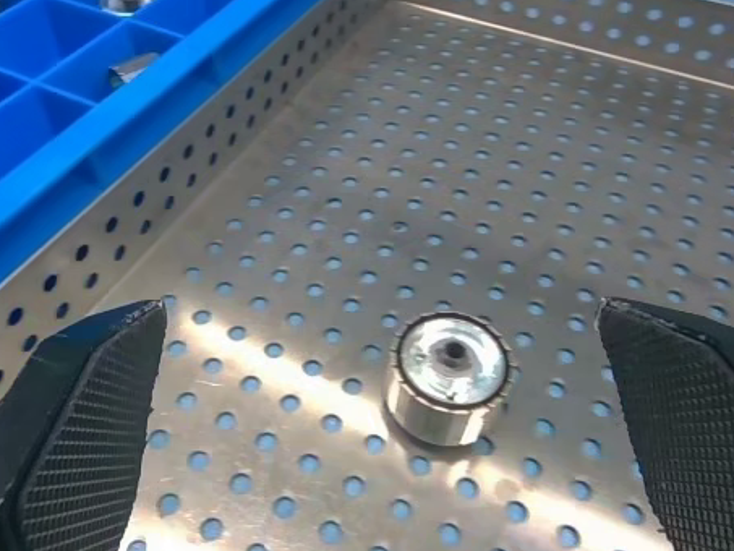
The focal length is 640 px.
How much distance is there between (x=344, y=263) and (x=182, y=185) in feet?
0.248

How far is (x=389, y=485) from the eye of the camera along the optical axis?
209mm

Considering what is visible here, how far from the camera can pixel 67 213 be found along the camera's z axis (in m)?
0.209

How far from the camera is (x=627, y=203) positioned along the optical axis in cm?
30.6

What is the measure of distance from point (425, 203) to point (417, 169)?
2.3 cm

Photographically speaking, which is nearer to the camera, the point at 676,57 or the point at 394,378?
the point at 394,378

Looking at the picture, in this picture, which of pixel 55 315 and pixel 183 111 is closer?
pixel 55 315

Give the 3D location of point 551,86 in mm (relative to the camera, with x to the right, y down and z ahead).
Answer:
(102, -105, 361)

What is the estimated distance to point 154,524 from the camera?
192mm

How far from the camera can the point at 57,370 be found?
0.069 metres

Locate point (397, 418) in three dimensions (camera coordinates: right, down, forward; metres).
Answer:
(0.010, 0.048, 0.218)

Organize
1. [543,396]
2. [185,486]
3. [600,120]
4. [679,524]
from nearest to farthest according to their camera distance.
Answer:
[679,524] → [185,486] → [543,396] → [600,120]

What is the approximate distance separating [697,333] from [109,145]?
0.198 meters

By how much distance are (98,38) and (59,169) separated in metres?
0.113

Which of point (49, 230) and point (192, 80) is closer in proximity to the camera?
point (49, 230)

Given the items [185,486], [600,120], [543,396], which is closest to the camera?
[185,486]

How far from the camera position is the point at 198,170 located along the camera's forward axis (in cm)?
27.0

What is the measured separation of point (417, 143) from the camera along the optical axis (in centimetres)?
31.8

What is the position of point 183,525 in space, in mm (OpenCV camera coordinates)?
(-56, 77, 193)

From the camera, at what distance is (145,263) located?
252 millimetres

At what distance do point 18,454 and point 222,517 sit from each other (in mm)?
150

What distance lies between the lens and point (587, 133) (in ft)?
1.105

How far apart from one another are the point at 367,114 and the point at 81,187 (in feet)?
0.531
